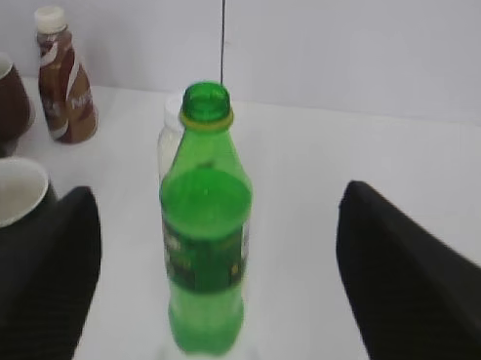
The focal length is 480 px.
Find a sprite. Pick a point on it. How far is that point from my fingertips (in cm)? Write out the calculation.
Where the fingertips would meet: at (222, 223), depth ~ 12.1 cm
Sprite: at (203, 239), depth ~ 28.3 cm
Ahead = object depth - fingertip depth = 28.3 - 12.1 = 16.2 cm
Right of the fingertips ~ -1.3 cm
Down from the fingertips ~ 4.4 cm
Total distance = sqrt(ahead**2 + right**2 + down**2) = sqrt(16.2**2 + (-1.3)**2 + 4.4**2) = 16.8 cm
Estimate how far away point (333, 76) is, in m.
0.60
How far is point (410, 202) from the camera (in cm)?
50.2
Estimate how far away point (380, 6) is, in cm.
53.4
